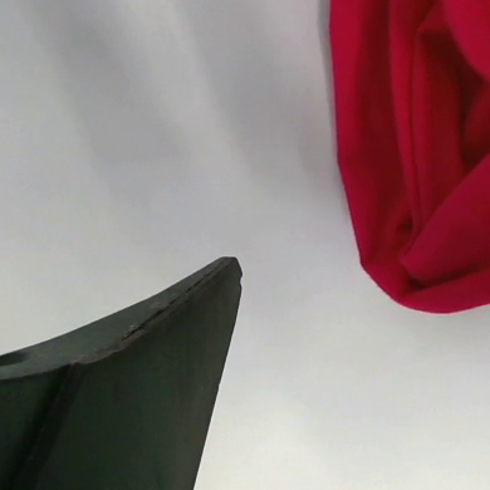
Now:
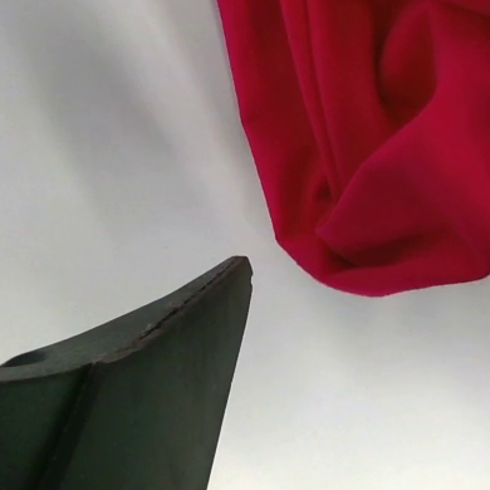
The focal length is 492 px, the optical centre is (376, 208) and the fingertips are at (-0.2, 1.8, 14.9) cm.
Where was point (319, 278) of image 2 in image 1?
[396, 298]
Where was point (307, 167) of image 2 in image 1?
[391, 206]
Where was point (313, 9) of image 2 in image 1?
[417, 87]
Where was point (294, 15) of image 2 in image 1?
[401, 90]
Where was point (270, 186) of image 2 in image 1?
[359, 221]
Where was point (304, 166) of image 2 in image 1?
[389, 205]
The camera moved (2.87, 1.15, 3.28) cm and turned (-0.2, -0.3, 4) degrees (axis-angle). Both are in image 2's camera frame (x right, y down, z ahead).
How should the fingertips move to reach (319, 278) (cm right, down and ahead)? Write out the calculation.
Match in image 1: (396, 298)
Lens distortion: small
Corrected for the turn = (396, 298) rotated by (0.2, 0.3, -4) degrees = (405, 295)
Disparity in x = 405 - 319 = 86 px
Pixels from centre = 405 - 376 = 29 px
Depth = (focal length · move right - pixels from centre · move ahead) / disparity = (492 · 2.87 - 29 · 3.28) / 86 = (1412.04 - 95.12) / 86 = 1316.92 / 86 = 15.3 cm
Right of the camera = (x - centre x) · depth / focal length = (319 - 376) · 15.3 / 492 = -1.8 cm
Down from the camera = (y - centre y) · depth / focal length = (278 - 208) · 15.3 / 492 = 2.2 cm
From the fingertips = (right, down, depth) - fingertips = (-1.8, 2.2, 15.3) - (-0.2, 1.8, 14.9) = (-1.6, 0.4, 0.4) cm
Between the fingers? yes
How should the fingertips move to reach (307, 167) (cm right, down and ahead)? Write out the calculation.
Match in image 1: (391, 206)
Lens distortion: small
Corrected for the turn = (391, 206) rotated by (0.2, 0.3, -4) degrees = (393, 203)
Disparity in x = 393 - 307 = 86 px
Pixels from centre = 393 - 376 = 17 px
Depth = (focal length · move right - pixels from centre · move ahead) / disparity = (492 · 2.87 - 17 · 3.28) / 86 = (1412.04 - 55.76) / 86 = 1356.28 / 86 = 15.8 cm
Right of the camera = (x - centre x) · depth / focal length = (307 - 376) · 15.8 / 492 = -2.2 cm
Down from the camera = (y - centre y) · depth / focal length = (167 - 208) · 15.8 / 492 = -1.3 cm
From the fingertips = (right, down, depth) - fingertips = (-2.2, -1.3, 15.8) - (-0.2, 1.8, 14.9) = (-2.0, -3.1, 0.9) cm
Between the fingers? no
